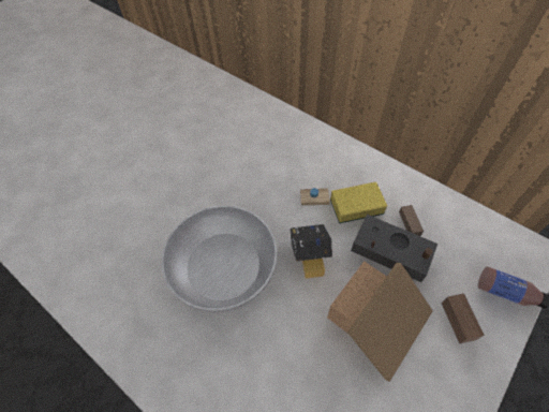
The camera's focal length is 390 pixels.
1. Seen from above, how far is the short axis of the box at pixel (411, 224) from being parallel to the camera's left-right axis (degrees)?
8
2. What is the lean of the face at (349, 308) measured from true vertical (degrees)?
90
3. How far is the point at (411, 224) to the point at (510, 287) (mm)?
224
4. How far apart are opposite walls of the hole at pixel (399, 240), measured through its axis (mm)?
41
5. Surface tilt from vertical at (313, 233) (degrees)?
53
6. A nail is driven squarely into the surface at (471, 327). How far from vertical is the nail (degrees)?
0
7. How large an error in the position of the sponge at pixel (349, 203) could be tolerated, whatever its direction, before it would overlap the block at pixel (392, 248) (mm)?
10
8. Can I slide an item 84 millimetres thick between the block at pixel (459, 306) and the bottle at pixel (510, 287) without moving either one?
no
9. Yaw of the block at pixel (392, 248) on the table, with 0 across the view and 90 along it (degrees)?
29
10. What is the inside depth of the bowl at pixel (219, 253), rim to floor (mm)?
58
